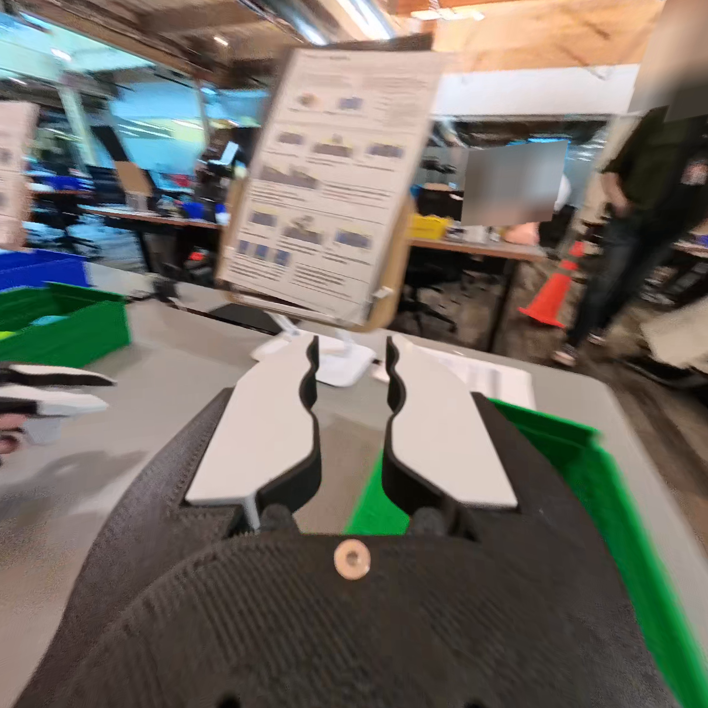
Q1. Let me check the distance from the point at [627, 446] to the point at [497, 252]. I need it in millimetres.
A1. 1311mm.

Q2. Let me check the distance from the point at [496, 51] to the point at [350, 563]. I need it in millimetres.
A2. 7305mm.

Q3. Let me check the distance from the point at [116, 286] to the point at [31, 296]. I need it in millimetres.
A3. 357mm.

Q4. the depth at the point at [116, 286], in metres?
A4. 0.942m.

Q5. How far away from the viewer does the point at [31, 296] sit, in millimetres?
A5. 610mm.

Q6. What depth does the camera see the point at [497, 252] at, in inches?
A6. 60.7in.

